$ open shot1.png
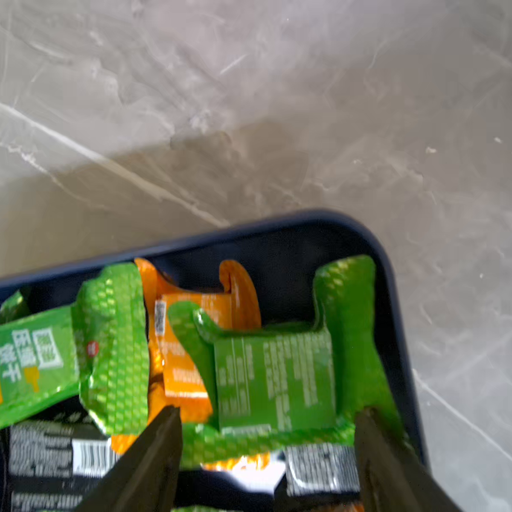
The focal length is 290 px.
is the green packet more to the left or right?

left

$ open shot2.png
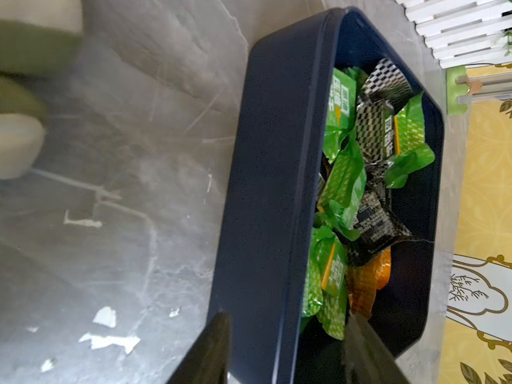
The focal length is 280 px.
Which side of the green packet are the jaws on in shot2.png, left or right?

left

